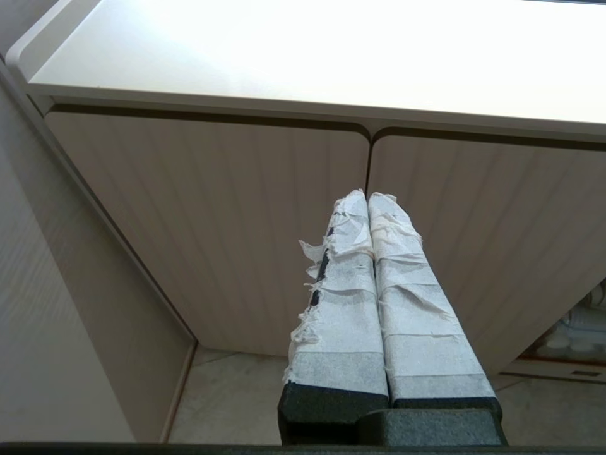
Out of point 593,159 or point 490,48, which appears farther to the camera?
point 490,48

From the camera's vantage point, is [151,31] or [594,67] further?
[151,31]

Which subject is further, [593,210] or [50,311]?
[50,311]

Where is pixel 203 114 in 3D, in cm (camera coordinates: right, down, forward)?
(-11.7, -13.4, 50.3)

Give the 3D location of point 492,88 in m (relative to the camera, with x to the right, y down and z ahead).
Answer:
(0.215, -0.158, 0.463)

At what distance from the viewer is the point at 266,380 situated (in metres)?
1.195

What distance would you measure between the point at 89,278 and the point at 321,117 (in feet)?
1.694

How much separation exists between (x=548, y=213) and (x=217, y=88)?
17.83 inches

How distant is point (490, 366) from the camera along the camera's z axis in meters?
1.051

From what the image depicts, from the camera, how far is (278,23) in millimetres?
558

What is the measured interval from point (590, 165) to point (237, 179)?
44.2 centimetres

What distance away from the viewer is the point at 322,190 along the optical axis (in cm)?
57.5

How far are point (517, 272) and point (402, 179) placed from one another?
0.300m

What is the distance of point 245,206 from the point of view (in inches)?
24.70

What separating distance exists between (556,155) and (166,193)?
521 millimetres

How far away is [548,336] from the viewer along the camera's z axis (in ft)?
3.339

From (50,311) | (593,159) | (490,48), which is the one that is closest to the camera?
(593,159)

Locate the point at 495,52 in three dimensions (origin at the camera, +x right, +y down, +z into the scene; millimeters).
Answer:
(241, -219, 507)

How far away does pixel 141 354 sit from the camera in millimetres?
953

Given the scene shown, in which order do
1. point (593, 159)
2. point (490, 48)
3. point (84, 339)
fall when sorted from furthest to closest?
point (84, 339) → point (490, 48) → point (593, 159)

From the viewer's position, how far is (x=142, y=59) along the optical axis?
0.513 metres

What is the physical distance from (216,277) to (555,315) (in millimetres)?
667

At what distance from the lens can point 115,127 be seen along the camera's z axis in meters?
0.531
